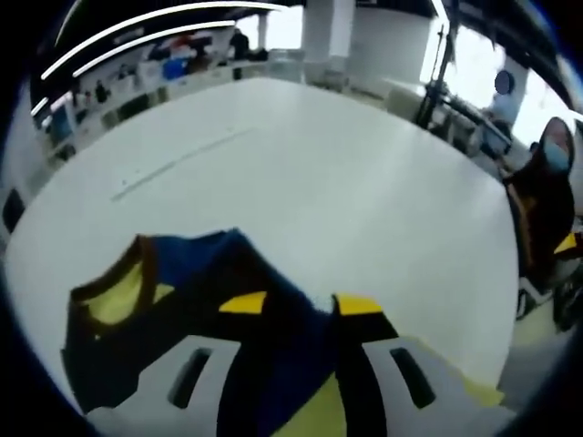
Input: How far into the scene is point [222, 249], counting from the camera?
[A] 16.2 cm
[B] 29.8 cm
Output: A
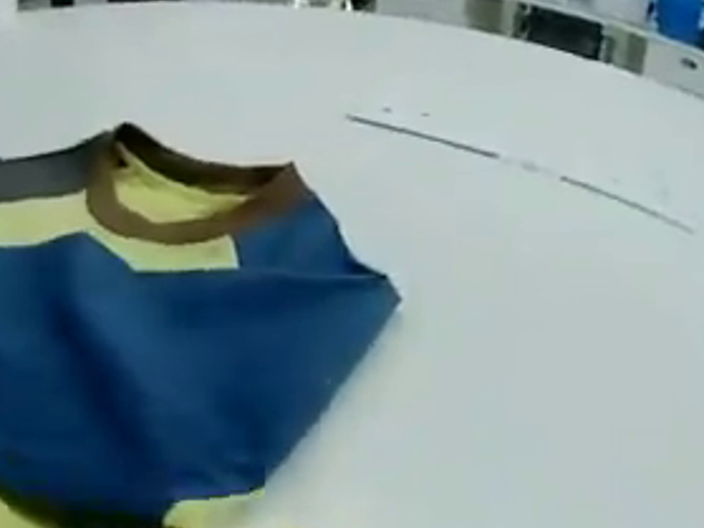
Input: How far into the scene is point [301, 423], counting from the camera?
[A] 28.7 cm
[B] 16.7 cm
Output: B
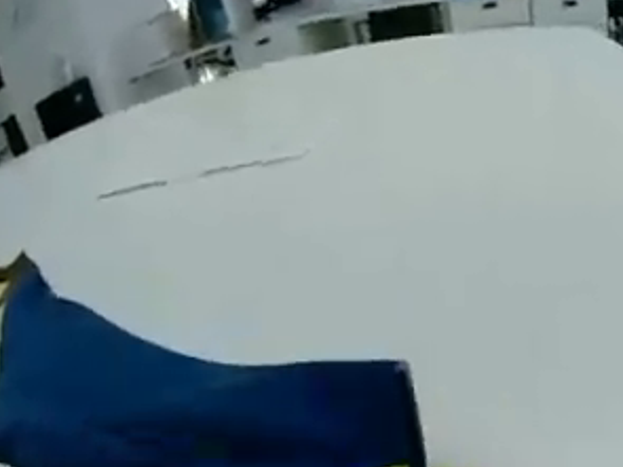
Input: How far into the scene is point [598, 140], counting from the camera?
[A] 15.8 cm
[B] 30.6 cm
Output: B
